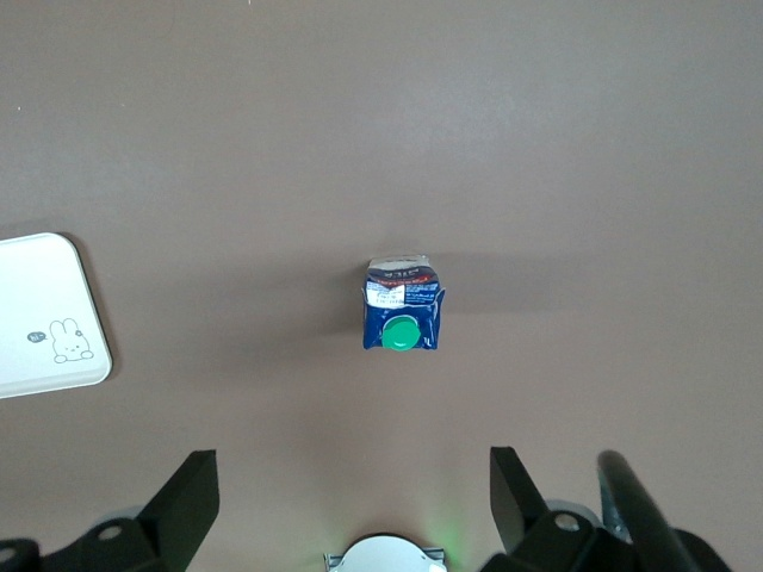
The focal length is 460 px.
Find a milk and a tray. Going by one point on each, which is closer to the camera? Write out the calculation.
Milk: pixel (402, 314), depth ≈ 41.0 cm
Tray: pixel (47, 316), depth ≈ 64.2 cm
Comparison: 41.0 < 64.2
Closer: milk
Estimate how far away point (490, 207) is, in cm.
58.5
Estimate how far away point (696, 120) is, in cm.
54.9
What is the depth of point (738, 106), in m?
0.542
